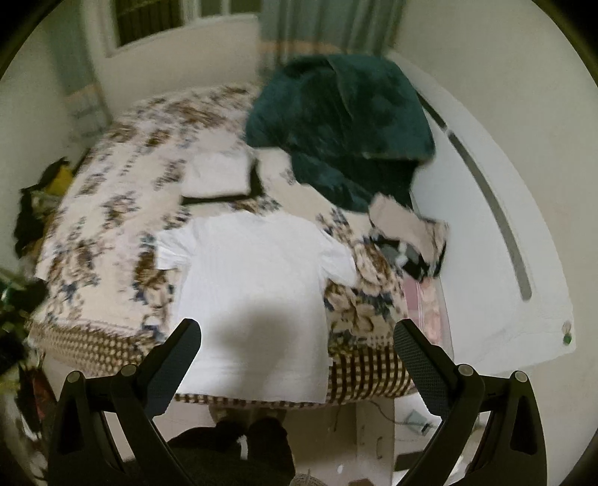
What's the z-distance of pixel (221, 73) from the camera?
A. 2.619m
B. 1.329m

B. 1.329m

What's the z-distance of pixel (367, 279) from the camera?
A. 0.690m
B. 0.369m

A. 0.690m

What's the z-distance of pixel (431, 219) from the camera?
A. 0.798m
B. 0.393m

A. 0.798m

